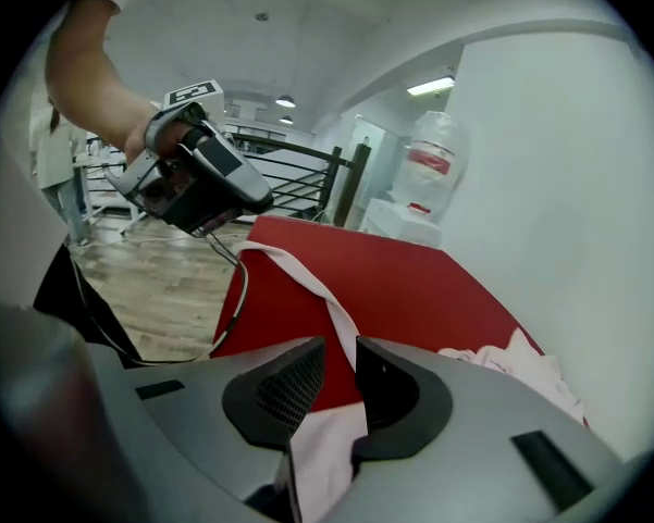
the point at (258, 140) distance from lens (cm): 152.8
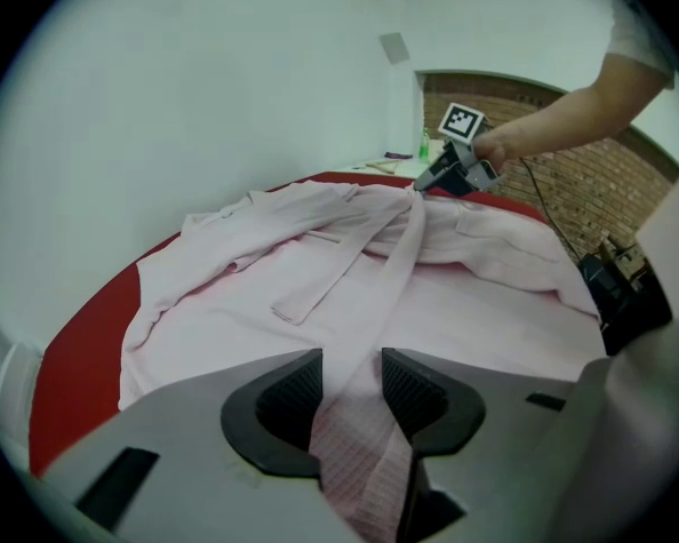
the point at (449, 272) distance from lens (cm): 16.0
